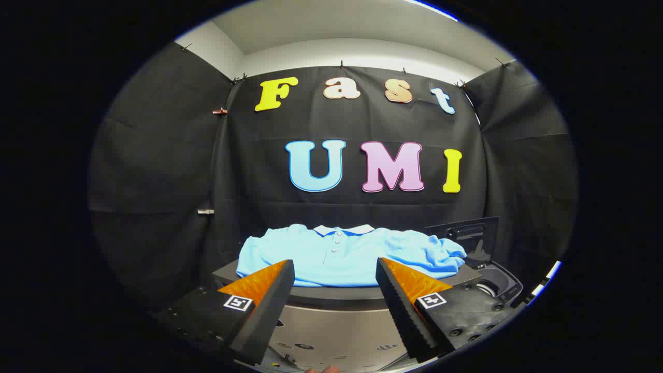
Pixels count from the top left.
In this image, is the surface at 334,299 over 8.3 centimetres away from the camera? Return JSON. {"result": true}
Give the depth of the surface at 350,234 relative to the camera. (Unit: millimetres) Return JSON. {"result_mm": 365}
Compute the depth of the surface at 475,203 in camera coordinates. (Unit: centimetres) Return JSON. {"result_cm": 91.1}
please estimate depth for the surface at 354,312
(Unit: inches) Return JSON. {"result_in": 6.2}
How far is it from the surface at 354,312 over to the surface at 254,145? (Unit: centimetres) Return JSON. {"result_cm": 96.5}
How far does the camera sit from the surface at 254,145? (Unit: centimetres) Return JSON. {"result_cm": 84.7}
